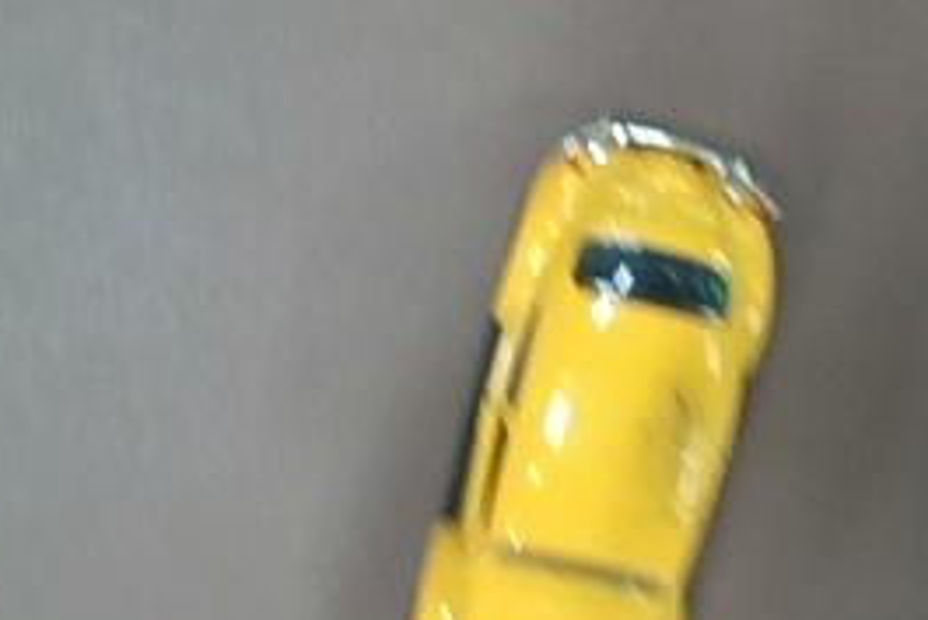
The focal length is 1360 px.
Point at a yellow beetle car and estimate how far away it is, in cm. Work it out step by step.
Position in the image: (639, 271)
Opposite edges: (473, 401), (727, 467)
Apparent size = √((727 − 473)² + (467 − 401)²) = 262 px
Physical size ≈ 4.6 cm
Depth = focal length × physical size ÷ apparent size = 1360 × 4.6 ÷ 262 = 23.9 cm
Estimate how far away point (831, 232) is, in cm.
25.7
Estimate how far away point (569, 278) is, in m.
0.23
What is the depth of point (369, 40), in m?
0.24
